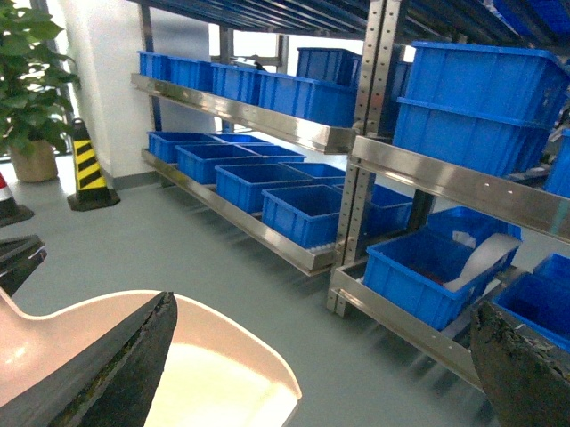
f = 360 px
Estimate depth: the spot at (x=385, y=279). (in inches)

51.7

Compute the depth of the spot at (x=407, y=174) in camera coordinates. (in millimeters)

1082

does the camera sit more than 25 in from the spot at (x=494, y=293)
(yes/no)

yes

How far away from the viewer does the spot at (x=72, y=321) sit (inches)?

10.1

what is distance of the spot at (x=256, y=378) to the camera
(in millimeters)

277

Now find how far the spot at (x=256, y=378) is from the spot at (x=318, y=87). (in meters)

1.224

